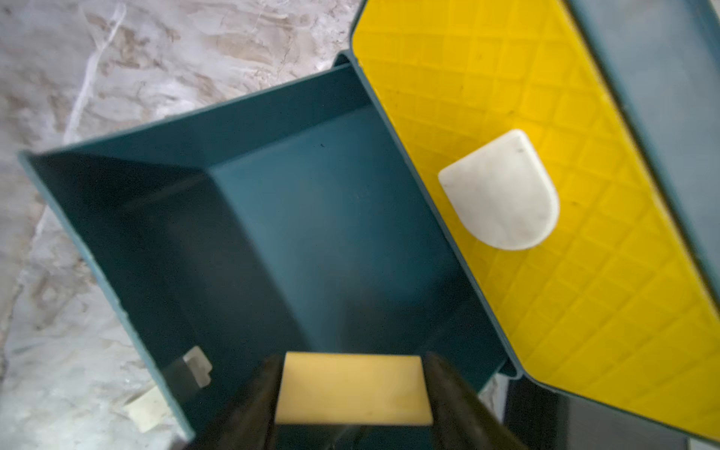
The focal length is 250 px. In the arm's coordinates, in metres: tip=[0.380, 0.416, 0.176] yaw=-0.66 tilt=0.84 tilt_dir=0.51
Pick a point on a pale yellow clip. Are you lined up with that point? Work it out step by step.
Pale yellow clip: pixel (353, 390)
Spot straight below the gripper: (356, 367)
Offset right in the image ~ -0.008 m
Offset up in the image ~ -0.003 m
Image right, in the arm's axes = (cos(yaw), sin(yaw)) = (cos(-0.66), sin(-0.66)) = (0.790, -0.613)
Image up, in the arm's axes = (-sin(yaw), cos(yaw)) = (0.613, 0.790)
Move = offset right * image right + offset up * image up = -0.008 * (0.790, -0.613) + (-0.003) * (0.613, 0.790) = (-0.008, 0.003) m
Goal = tip + move = (0.380, 0.416) + (-0.008, 0.003) = (0.372, 0.419) m
Distance to move = sqrt((-0.008)**2 + 0.003**2) = 0.009 m
Lined up (within 0.02 m)? 0.009 < 0.02, so yes
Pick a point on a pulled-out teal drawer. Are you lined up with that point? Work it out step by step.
Pulled-out teal drawer: pixel (296, 218)
Spot straight below the gripper: (356, 367)
Offset right in the image ~ -0.015 m
Offset up in the image ~ 0.073 m
Image right, in the arm's axes = (cos(yaw), sin(yaw)) = (cos(-0.66), sin(-0.66)) = (0.790, -0.613)
Image up, in the arm's axes = (-sin(yaw), cos(yaw)) = (0.613, 0.790)
Move = offset right * image right + offset up * image up = -0.015 * (0.790, -0.613) + 0.073 * (0.613, 0.790) = (0.033, 0.067) m
Goal = tip + move = (0.380, 0.416) + (0.033, 0.067) = (0.413, 0.483) m
Distance to move = sqrt(0.033**2 + 0.067**2) = 0.075 m
Lined up (within 0.02 m)? 0.075 >= 0.02, so no
